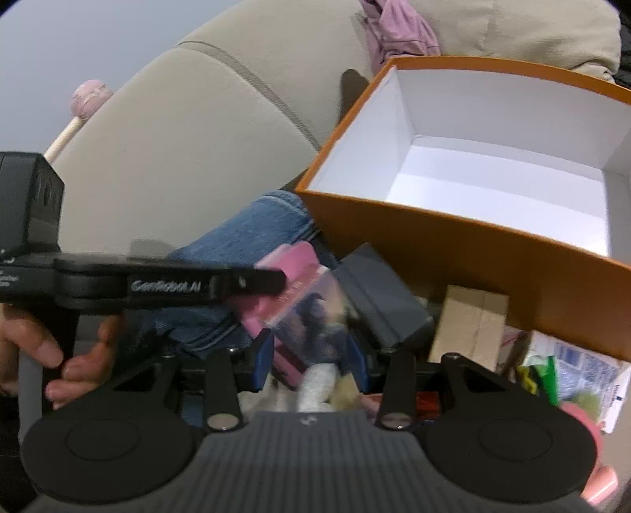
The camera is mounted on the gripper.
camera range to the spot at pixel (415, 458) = 0.045 metres.
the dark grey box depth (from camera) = 0.181 metres.
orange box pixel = (473, 245)
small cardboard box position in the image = (469, 324)
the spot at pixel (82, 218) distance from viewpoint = 0.270 metres.
